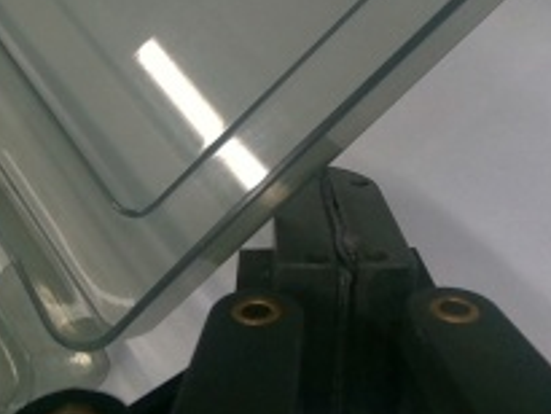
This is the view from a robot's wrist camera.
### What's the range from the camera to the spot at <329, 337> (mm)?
about 78 millimeters

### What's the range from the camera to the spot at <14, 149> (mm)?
about 107 millimeters

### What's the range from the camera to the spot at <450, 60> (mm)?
about 117 millimeters

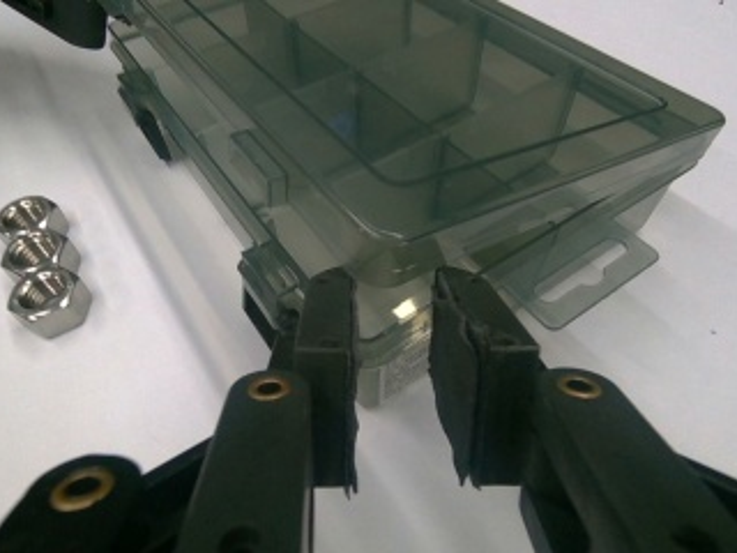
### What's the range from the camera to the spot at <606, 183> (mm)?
about 123 millimeters

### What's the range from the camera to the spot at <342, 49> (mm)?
about 226 millimeters

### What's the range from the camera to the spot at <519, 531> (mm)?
about 129 millimeters

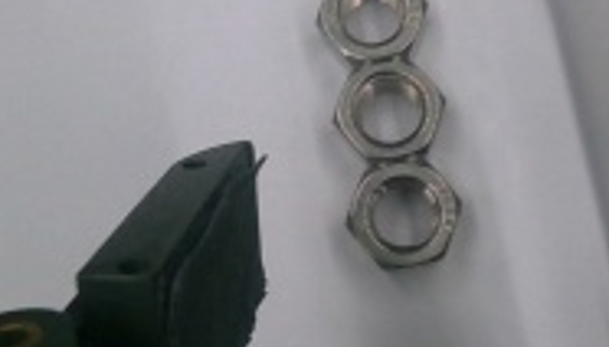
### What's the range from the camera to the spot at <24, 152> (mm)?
about 167 millimeters

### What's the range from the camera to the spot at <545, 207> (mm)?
about 148 millimeters

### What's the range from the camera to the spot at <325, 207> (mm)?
about 155 millimeters

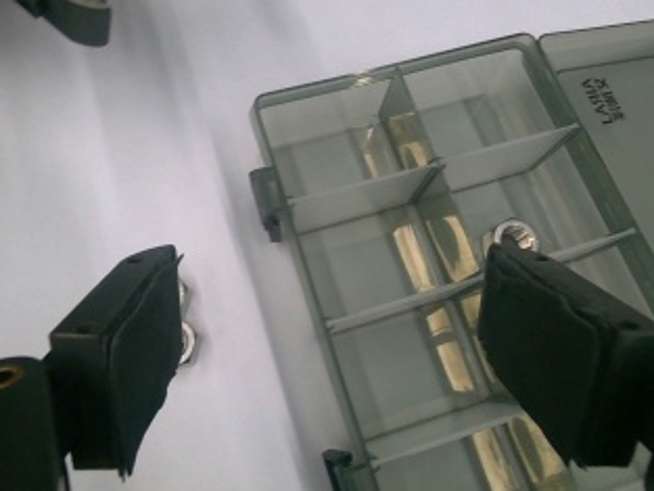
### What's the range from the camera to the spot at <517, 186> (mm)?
about 234 millimeters

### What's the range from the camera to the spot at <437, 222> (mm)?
about 216 millimeters

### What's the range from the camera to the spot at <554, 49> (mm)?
about 228 millimeters

